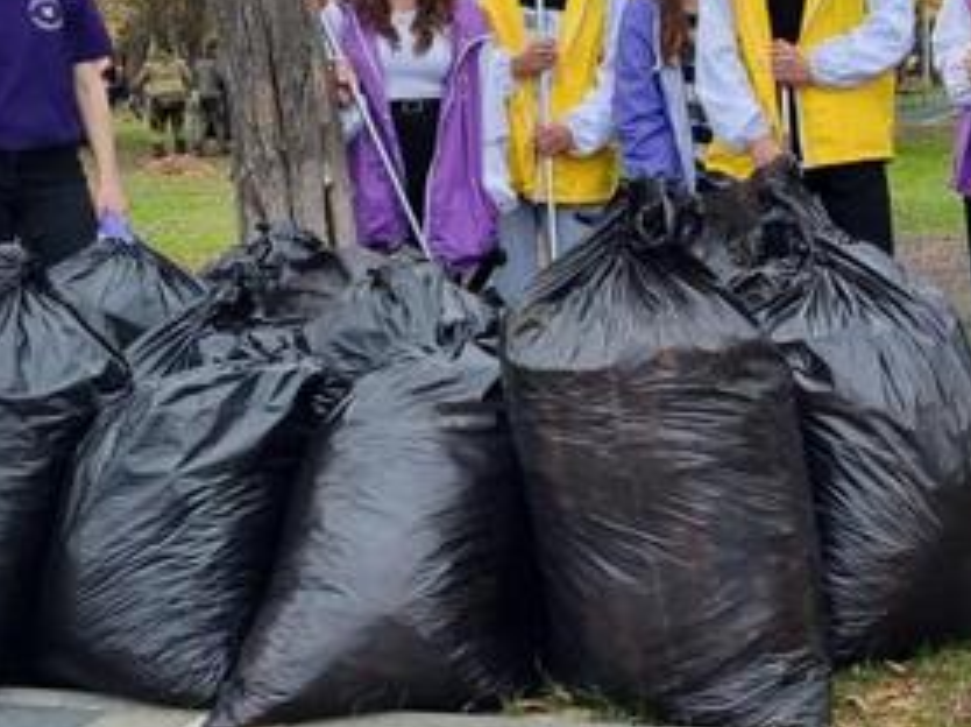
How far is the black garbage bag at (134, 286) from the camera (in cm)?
451.6
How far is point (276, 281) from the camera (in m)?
4.301
